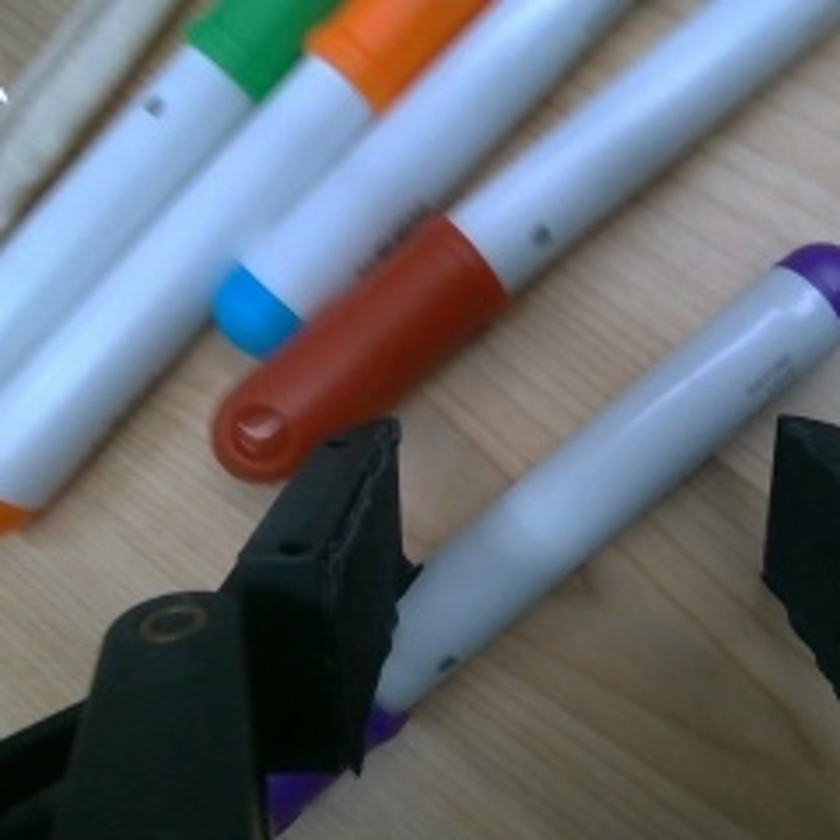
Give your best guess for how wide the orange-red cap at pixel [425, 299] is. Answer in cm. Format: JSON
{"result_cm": 1.6}
